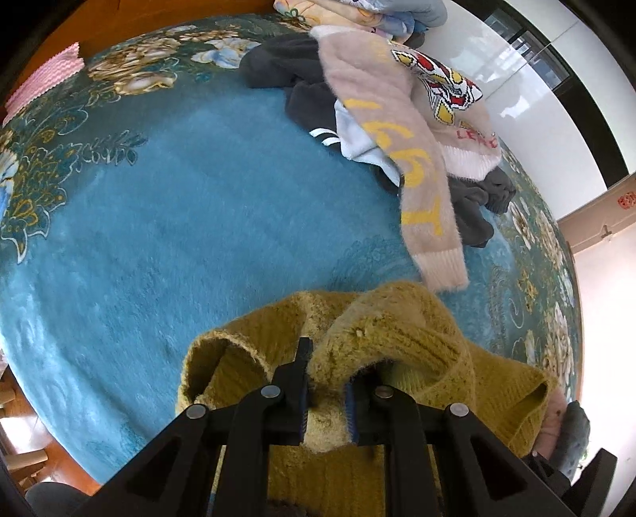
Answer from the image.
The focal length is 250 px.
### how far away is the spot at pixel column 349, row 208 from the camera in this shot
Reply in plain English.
Estimated at 10.6 inches.

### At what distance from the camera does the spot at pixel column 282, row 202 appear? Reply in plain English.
I'd say 9.3 inches.

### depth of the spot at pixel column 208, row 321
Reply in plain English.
Close to 6.8 inches.

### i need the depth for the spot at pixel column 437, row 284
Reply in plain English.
Depth: 10.6 inches.

